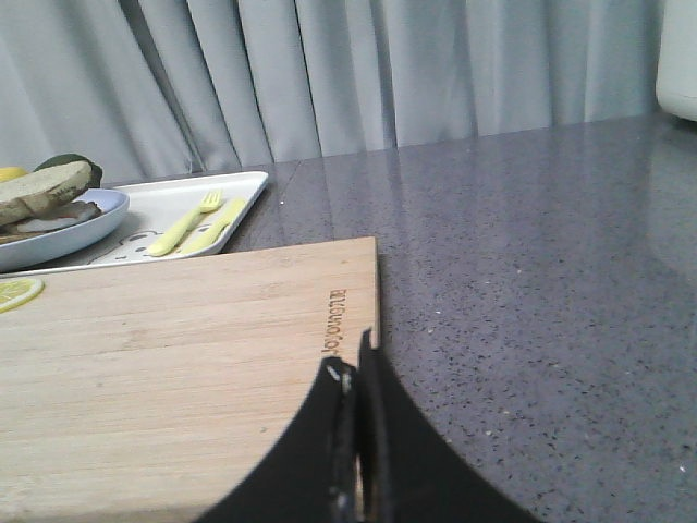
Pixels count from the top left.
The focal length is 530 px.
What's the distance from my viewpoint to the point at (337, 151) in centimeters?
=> 77.1
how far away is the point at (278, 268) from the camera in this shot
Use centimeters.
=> 38.0
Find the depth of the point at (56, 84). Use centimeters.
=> 74.6
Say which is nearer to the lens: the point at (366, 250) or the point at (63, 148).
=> point at (366, 250)
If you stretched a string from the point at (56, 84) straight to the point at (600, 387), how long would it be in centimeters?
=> 77.3
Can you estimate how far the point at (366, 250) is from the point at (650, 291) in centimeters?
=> 18.0
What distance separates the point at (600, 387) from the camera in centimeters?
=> 24.7
